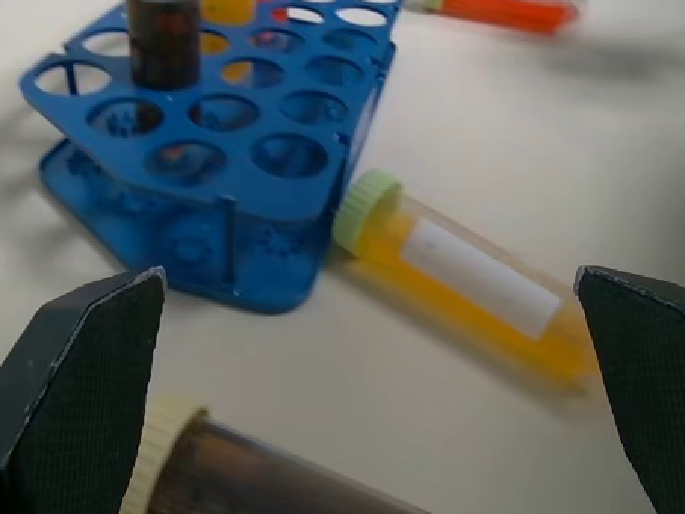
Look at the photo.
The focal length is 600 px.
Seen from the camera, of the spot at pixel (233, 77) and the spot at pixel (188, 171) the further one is the spot at pixel (233, 77).
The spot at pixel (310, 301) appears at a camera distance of 0.23 m.
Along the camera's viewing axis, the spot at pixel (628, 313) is 0.09 m out.
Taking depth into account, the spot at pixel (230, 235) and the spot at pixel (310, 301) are 0.04 m apart.
